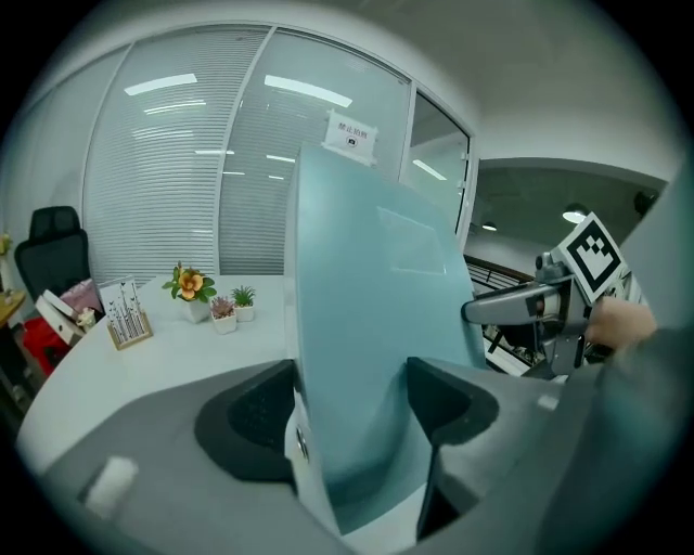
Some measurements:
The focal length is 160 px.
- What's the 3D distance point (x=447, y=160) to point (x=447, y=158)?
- 2.7 centimeters.
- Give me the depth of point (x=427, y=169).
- 162.4 centimeters.
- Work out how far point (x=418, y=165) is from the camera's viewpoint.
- 170.7 centimeters.
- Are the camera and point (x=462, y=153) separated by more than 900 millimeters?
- Yes.
